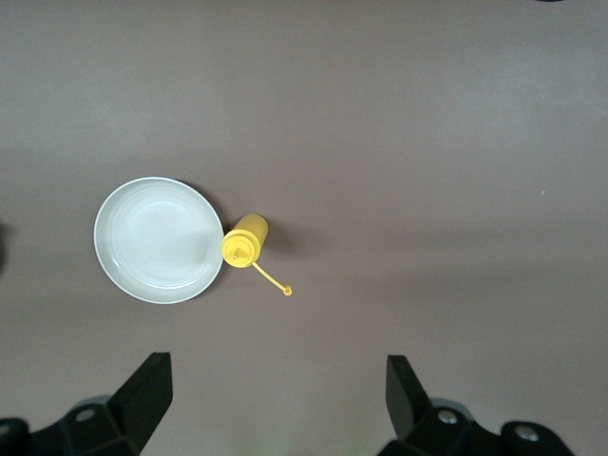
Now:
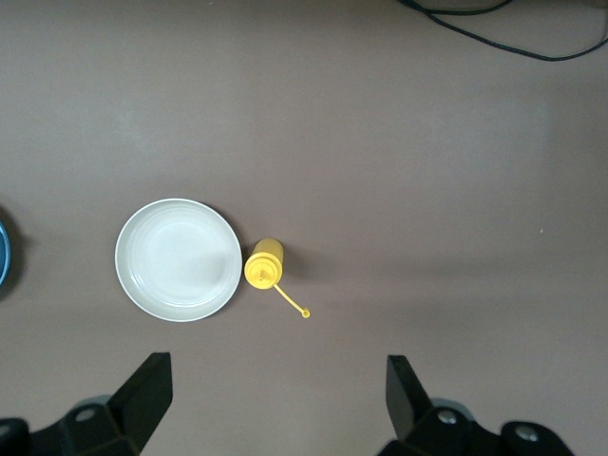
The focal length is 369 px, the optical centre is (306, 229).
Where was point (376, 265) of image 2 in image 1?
[366, 237]
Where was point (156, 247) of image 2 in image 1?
[136, 229]
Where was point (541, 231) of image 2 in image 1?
[543, 193]
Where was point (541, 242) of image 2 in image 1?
[543, 205]
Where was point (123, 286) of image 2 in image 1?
[106, 270]
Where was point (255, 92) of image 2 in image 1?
[226, 58]
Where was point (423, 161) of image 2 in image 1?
[412, 123]
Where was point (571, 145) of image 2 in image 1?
[575, 97]
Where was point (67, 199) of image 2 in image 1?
[41, 184]
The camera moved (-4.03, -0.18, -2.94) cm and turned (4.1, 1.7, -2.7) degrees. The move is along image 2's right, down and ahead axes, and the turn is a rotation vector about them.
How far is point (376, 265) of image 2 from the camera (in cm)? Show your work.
Same point in image 1: (366, 237)
Lens distortion: small
Without the rotation = (366, 237) rotated by (-4.1, -1.7, 2.7) degrees = (354, 266)
Parallax in x = 354 - 376 = -22 px
Pixels from centre = 354 - 306 = 48 px
Depth = (focal length * move right - pixels from centre * move ahead) / parallax = (369 * (-4.03) - 48 * (-2.94)) / (-22) = (-1487.07 - (-141.12)) / (-22) = -1345.95 / (-22) = 61.2 cm
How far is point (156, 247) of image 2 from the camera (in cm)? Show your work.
Same point in image 1: (136, 229)
Lens distortion: small
Without the rotation = (136, 229) rotated by (-4.1, -1.7, 2.7) degrees = (122, 247)
Parallax in x = 122 - 156 = -34 px
Pixels from centre = 122 - 306 = -184 px
Depth = (focal length * move right - pixels from centre * move ahead) / parallax = (369 * (-4.03) - (-184) * (-2.94)) / (-34) = (-1487.07 - 540.96) / (-34) = -2028.03 / (-34) = 59.6 cm
